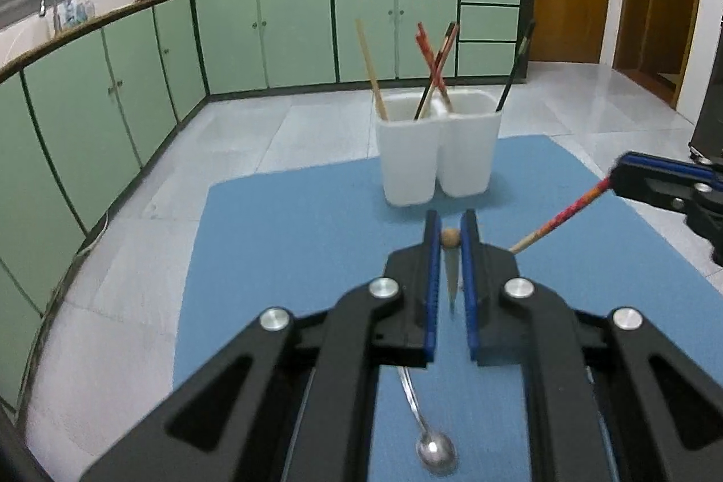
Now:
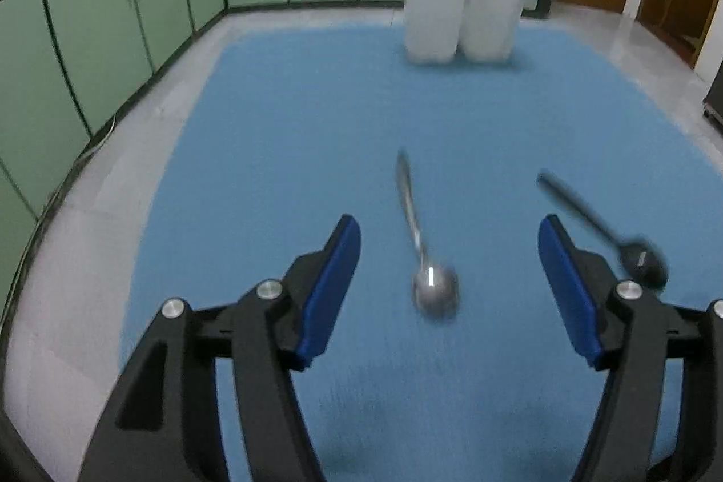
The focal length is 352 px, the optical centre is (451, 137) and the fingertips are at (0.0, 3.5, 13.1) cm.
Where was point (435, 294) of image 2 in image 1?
[436, 458]
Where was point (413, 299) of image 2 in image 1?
[420, 461]
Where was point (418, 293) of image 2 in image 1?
[422, 458]
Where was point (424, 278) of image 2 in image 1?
[425, 446]
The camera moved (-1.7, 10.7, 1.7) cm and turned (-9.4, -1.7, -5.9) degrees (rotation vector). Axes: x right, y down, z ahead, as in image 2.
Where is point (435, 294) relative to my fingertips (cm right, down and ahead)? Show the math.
In image 1: (436, 458)
Lens distortion: too large to triangulate
Depth by eye ≈ 19.7 cm
Right of the camera ≈ -0.9 cm
Down from the camera ≈ 9.5 cm
Offset = (right, down, depth) - fingertips = (-0.9, 9.5, 19.7) - (0.0, 3.5, 13.1) = (-0.9, 6.0, 6.6) cm
Would closing now pinch that exact spot? no
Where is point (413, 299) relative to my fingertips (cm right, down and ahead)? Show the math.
In image 1: (420, 461)
Lens distortion: too large to triangulate
Depth by eye ≈ 19.9 cm
Right of the camera ≈ -2.3 cm
Down from the camera ≈ 10.0 cm
Offset = (right, down, depth) - fingertips = (-2.3, 10.0, 19.9) - (0.0, 3.5, 13.1) = (-2.3, 6.5, 6.8) cm
Would closing now pinch that exact spot? no
